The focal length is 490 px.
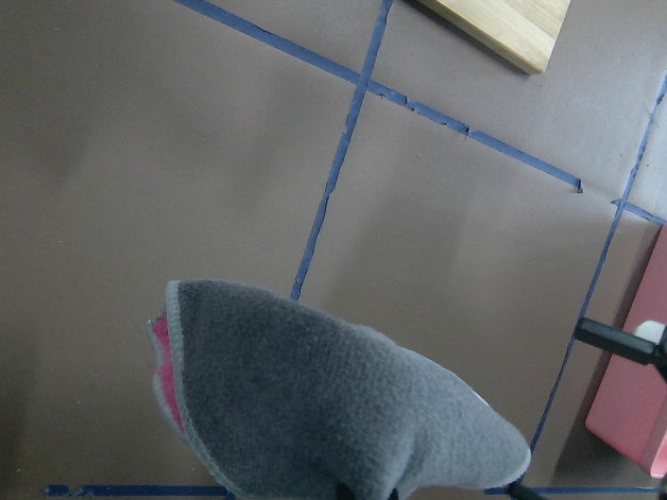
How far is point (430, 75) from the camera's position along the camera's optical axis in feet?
1.517

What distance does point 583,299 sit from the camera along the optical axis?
0.624 metres

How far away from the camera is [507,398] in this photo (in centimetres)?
60.1

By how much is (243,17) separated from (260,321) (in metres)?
0.307

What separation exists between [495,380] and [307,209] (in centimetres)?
32.4

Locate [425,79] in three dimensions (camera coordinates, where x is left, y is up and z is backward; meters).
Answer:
(-0.085, 0.159, -0.460)

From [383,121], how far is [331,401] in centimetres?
34.9

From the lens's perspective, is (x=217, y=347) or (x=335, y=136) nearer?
(x=217, y=347)

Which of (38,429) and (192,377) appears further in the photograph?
(38,429)

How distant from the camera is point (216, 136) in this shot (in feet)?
1.282

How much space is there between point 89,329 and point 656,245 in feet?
2.246

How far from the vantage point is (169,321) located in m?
0.155

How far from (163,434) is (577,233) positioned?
0.504 m

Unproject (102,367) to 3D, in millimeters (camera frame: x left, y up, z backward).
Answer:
(183, -93, -390)

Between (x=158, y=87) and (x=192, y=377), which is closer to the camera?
(x=192, y=377)

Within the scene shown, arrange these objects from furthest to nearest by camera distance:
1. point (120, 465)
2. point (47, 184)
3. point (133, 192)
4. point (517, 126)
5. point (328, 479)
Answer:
point (517, 126), point (120, 465), point (133, 192), point (47, 184), point (328, 479)

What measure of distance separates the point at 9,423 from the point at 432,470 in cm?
35.7

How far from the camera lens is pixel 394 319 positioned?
50.4cm

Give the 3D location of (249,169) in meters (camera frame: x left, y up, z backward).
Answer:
(0.070, 0.067, -0.408)

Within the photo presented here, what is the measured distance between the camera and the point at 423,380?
15.4 centimetres

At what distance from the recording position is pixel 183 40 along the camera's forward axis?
1.202 feet

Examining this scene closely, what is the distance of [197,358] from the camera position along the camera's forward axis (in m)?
0.149

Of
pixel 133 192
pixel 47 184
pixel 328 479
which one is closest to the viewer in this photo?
pixel 328 479
